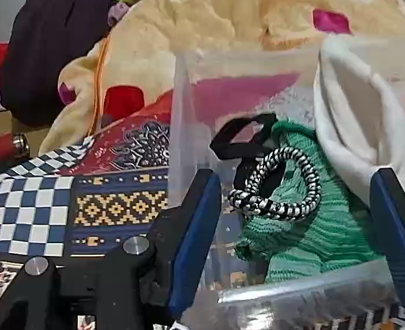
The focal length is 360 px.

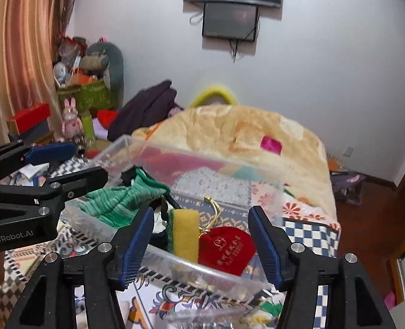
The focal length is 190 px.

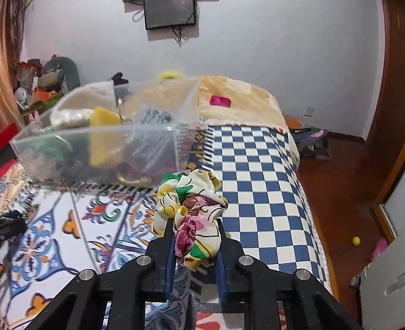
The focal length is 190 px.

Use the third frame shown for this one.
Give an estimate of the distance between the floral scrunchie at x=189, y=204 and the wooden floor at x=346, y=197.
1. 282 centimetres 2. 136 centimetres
2
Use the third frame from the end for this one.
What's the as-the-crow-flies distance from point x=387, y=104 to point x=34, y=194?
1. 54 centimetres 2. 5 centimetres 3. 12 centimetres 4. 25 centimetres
4
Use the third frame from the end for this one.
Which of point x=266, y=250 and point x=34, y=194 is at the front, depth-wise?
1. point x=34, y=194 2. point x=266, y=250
2
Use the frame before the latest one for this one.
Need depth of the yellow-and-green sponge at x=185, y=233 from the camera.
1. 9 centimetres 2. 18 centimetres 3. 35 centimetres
2
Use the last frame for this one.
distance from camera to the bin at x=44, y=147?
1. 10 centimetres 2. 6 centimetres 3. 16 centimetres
3
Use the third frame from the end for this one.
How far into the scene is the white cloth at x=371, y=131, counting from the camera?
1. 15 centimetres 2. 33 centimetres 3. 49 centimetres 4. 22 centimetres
1
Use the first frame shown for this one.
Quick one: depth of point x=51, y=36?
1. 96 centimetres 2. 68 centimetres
2
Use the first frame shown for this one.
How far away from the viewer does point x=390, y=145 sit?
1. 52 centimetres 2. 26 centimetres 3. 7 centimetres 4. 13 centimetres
4
